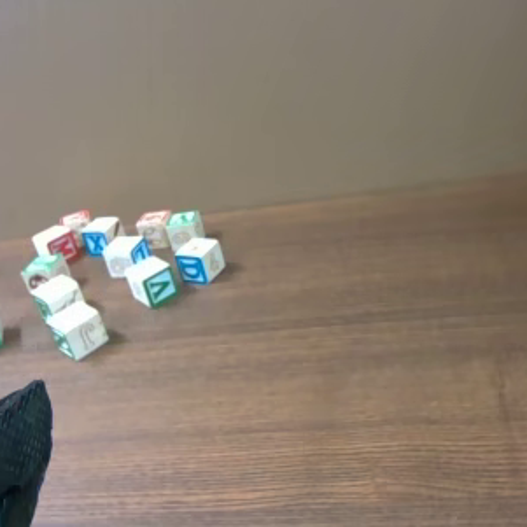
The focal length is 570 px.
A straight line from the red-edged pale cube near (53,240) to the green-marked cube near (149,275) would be 168 mm long.
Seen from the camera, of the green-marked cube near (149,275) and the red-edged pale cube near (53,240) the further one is the red-edged pale cube.
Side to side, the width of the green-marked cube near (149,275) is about 39 mm.
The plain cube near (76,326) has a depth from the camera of 433 mm.
